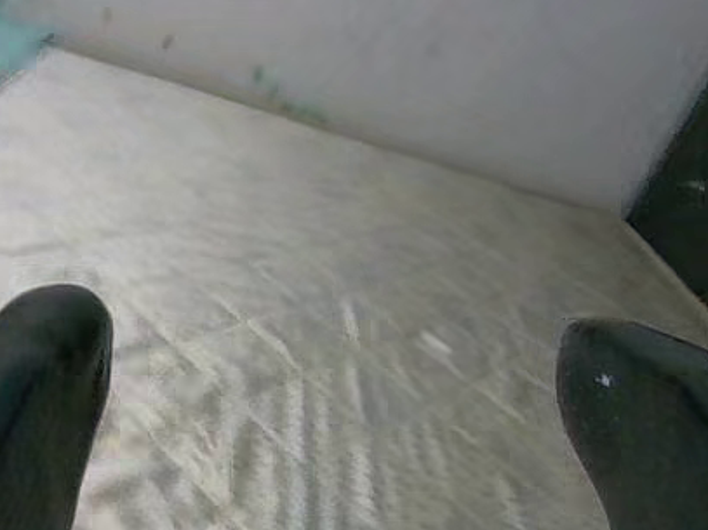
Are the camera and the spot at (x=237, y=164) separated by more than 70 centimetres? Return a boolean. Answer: true
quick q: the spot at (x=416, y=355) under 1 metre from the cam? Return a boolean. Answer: true
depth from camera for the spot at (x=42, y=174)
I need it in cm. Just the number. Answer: 87
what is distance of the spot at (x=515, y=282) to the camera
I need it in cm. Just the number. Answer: 110
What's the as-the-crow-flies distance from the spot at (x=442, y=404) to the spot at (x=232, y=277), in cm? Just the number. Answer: 28
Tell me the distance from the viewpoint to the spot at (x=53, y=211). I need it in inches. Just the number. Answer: 32
